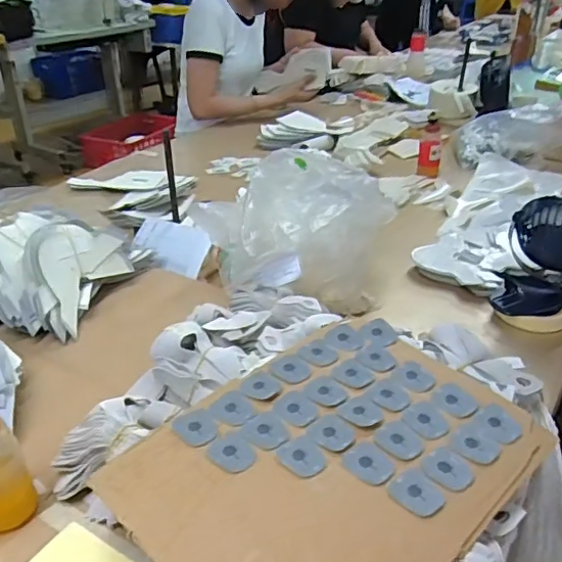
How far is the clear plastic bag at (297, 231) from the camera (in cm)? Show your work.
Endpoints: (190, 214), (395, 214)
Real span ≈ 28.1 cm
Span in pixels = 395 − 190 = 205 px
Focal length ≈ 570 px
Depth = focal length × real span / span in pixels = 570 × 28.1 / 205 = 78.1 cm
